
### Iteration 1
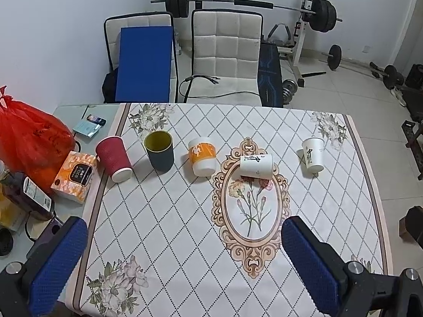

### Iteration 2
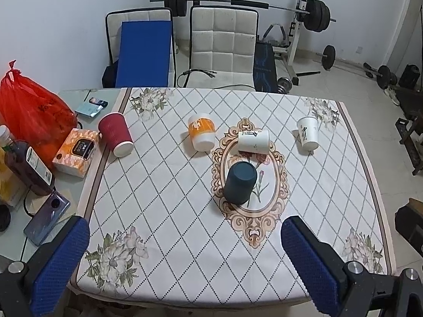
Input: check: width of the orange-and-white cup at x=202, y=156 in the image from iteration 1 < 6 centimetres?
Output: no
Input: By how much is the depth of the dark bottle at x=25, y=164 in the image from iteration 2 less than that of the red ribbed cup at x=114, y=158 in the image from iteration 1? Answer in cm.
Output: 13.4 centimetres
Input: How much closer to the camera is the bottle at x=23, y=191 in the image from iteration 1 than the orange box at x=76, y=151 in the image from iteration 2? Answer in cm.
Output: 14.9 centimetres
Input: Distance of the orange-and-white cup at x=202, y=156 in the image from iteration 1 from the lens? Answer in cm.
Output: 60.8 centimetres
